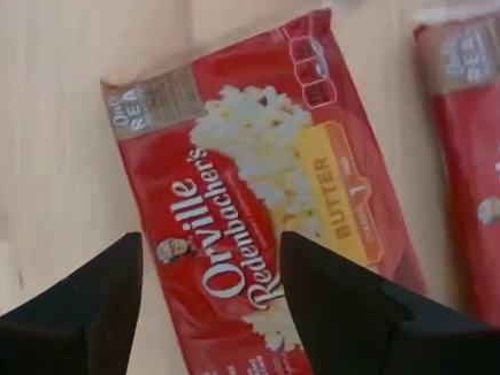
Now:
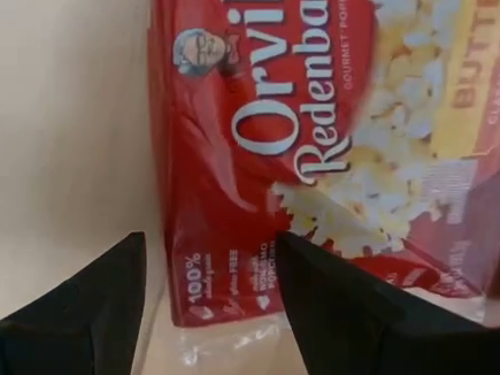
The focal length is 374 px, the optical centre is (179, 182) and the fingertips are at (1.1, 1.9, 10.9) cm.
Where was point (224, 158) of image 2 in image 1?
[205, 306]
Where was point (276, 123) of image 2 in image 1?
[229, 277]
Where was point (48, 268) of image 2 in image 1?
out of view
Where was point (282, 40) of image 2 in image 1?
[217, 231]
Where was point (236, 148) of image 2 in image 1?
[210, 297]
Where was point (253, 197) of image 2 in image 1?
[232, 328]
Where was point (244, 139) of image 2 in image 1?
[213, 290]
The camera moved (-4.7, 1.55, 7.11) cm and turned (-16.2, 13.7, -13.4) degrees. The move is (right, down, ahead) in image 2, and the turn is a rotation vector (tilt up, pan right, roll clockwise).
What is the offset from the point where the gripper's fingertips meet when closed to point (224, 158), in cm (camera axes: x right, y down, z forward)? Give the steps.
In image 1: (205, 306)
Lens distortion: small
With the camera's turn undone = (205, 306) rotated by (16.2, -13.7, 13.4) degrees = (100, 190)
Disparity in x = 100 − 224 = -124 px
Pixels from centre = 100 − 179 = -79 px
Depth = (focal length × move right − pixels from centre × move ahead) ÷ disparity = (374 × (-4.7) − (-79) × 7.11) ÷ (-124) = (-1757.8 − (-561.69)) ÷ (-124) = -1196.11 ÷ (-124) = 9.6 cm
Right of the camera = (x − centre x) × depth ÷ focal length = (224 − 179) × 9.6 ÷ 374 = 1.2 cm
Down from the camera = (y − centre y) × depth ÷ focal length = (158 − 182) × 9.6 ÷ 374 = -0.6 cm
Offset = (right, down, depth) − fingertips = (1.2, -0.6, 9.6) − (1.1, 1.9, 10.9) = (0.1, -2.5, -1.3) cm
Would the fingertips close on that exact spot? no
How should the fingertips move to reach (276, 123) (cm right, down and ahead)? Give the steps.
In image 1: (229, 277)
Lens distortion: small
With the camera's turn undone = (229, 277) rotated by (16.2, -13.7, 13.4) degrees = (129, 168)
Disparity in x = 129 − 276 = -147 px
Pixels from centre = 129 − 179 = -50 px
Depth = (focal length × move right − pixels from centre × move ahead) ÷ disparity = (374 × (-4.7) − (-50) × 7.11) ÷ (-147) = (-1757.8 − (-355.5)) ÷ (-147) = -1402.3 ÷ (-147) = 9.5 cm
Right of the camera = (x − centre x) × depth ÷ focal length = (276 − 179) × 9.5 ÷ 374 = 2.5 cm
Down from the camera = (y − centre y) × depth ÷ focal length = (123 − 182) × 9.5 ÷ 374 = -1.5 cm
Offset = (right, down, depth) − fingertips = (2.5, -1.5, 9.5) − (1.1, 1.9, 10.9) = (1.4, -3.4, -1.4) cm
Would the fingertips close on that exact spot? no
